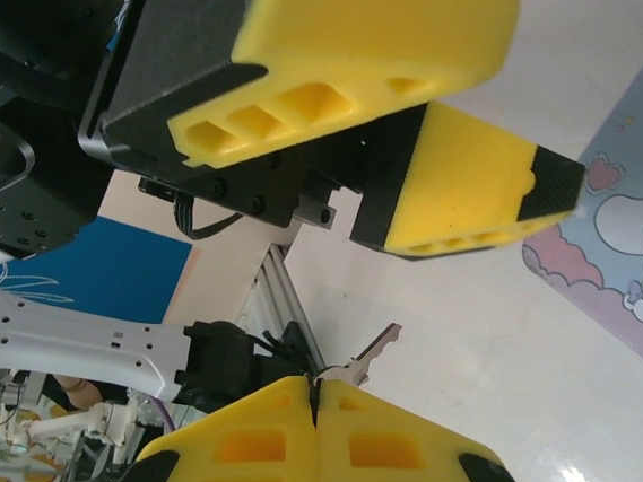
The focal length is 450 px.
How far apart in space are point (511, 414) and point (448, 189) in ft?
0.631

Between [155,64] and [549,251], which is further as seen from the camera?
[549,251]

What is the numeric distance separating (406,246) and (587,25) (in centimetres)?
27.5

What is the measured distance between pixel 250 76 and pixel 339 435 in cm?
5.5

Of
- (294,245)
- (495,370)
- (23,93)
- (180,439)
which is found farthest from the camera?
(294,245)

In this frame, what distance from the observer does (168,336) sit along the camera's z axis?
426 mm

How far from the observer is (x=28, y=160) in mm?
187

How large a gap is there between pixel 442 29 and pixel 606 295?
151mm

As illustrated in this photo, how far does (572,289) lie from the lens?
18.3cm

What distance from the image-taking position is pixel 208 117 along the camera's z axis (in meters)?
0.074

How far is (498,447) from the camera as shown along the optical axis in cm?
27.4

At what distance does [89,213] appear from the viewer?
205 millimetres

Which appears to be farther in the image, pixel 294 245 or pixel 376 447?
pixel 294 245

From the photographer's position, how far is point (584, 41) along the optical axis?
12.31 inches

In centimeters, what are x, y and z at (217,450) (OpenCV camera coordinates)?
(-1.6, 3.2, 6.6)

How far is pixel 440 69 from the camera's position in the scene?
0.062 metres

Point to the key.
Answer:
(365, 359)

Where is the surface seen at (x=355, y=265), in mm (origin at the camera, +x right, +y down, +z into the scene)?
(38, 28, 498)
